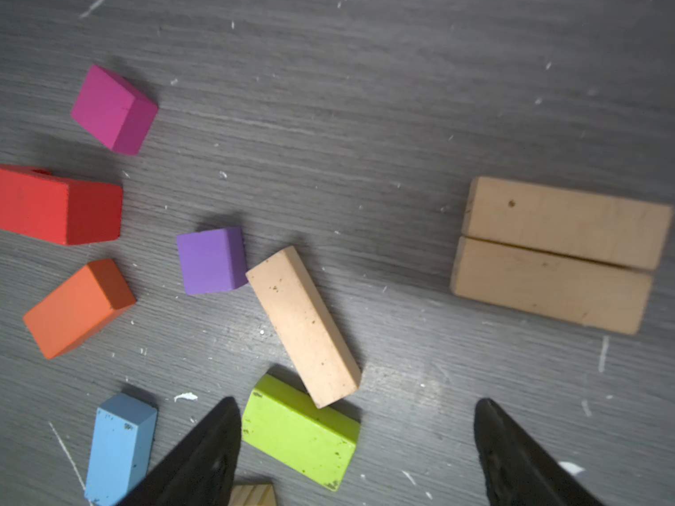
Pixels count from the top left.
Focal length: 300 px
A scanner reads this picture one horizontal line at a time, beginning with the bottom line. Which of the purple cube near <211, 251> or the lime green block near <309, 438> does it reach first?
the lime green block
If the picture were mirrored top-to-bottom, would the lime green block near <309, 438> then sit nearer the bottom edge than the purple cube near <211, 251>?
no
